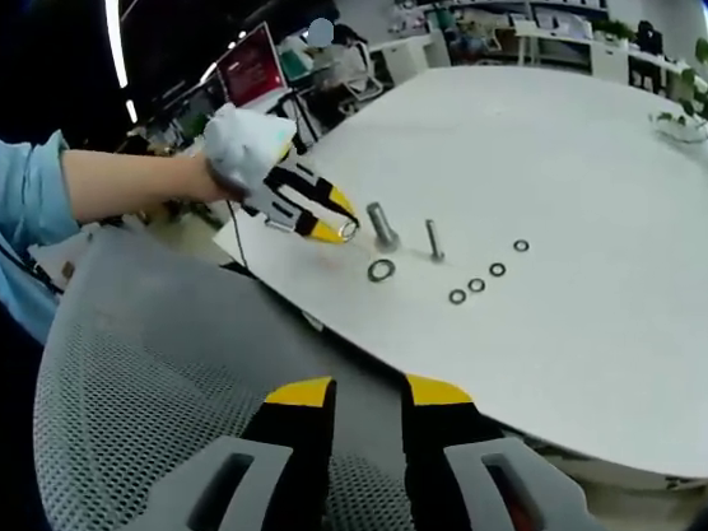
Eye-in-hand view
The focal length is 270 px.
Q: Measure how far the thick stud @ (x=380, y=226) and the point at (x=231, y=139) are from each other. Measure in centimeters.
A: Best guess: 20.6 cm.
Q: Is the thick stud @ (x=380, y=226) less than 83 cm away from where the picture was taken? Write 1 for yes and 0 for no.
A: 1
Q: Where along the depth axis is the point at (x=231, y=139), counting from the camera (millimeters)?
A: Close to 182 mm.
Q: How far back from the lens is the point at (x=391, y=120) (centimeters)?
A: I'd say 65.9 cm.
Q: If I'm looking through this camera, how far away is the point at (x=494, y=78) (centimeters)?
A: About 67.7 cm from the camera.
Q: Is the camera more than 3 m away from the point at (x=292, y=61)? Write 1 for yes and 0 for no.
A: 0
